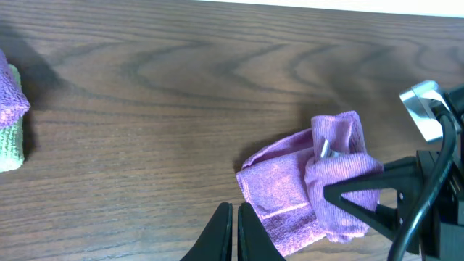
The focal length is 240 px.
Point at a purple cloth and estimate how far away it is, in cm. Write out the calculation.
Location: (284, 176)
Opposite edges: (291, 136), (343, 242)
Apparent span = √((343 - 291)² + (242 - 136)²) = 118 px
Actual span ≈ 12.5 cm
Distance from the camera = focal length × actual span / apparent span = 240 × 12.5 / 118 = 25.4 cm
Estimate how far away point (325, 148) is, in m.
0.229
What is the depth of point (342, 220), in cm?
22.6
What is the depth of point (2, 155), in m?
0.202
